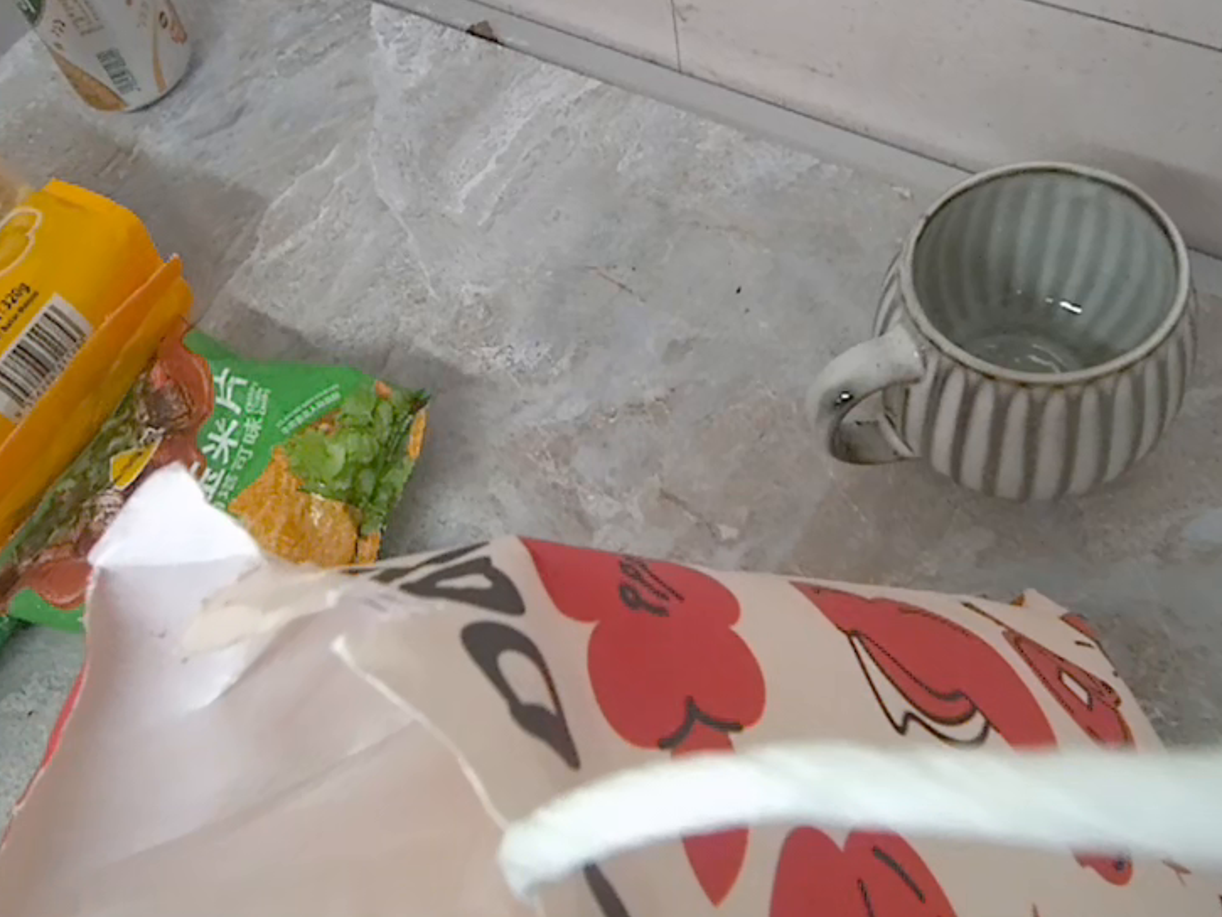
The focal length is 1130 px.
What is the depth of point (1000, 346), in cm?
42.2
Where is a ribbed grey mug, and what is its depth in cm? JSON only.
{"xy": [1034, 246], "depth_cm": 40.4}
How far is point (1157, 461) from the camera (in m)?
0.402
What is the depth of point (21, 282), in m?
0.453
